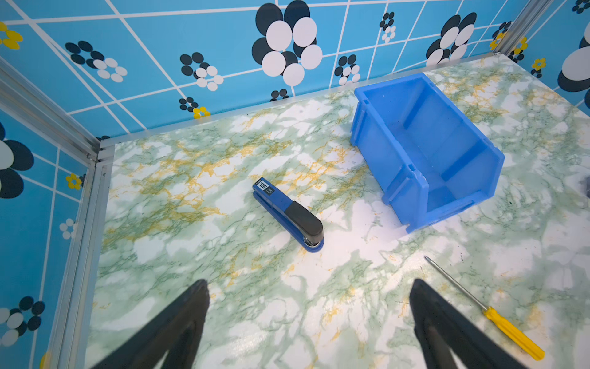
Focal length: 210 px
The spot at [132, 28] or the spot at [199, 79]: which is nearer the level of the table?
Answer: the spot at [199, 79]
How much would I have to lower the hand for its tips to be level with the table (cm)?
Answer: approx. 24.3 cm
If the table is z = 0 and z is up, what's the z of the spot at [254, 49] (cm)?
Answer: approx. 10.4 cm
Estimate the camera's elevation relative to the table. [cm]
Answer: approx. 35.0 cm
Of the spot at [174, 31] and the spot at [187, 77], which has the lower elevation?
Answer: the spot at [187, 77]
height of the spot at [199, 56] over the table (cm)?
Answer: approx. 11.0 cm
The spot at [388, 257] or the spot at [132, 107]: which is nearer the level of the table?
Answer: the spot at [388, 257]
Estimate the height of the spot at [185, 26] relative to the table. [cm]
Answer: approx. 16.0 cm
